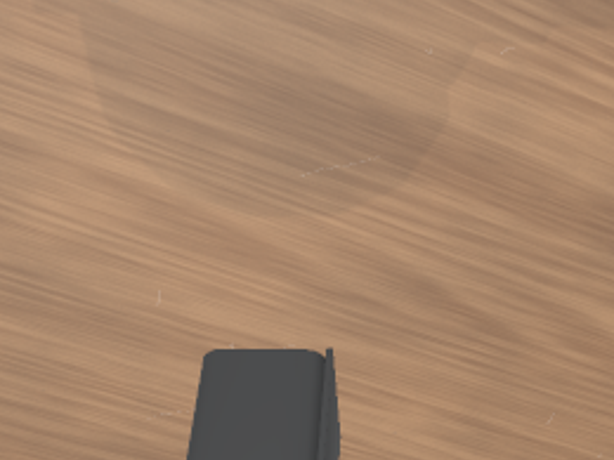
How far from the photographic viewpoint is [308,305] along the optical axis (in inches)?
15.29

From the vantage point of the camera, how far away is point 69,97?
0.326 meters

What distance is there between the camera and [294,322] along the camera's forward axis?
15.60 inches

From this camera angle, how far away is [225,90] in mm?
317

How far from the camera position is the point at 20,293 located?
0.399 metres
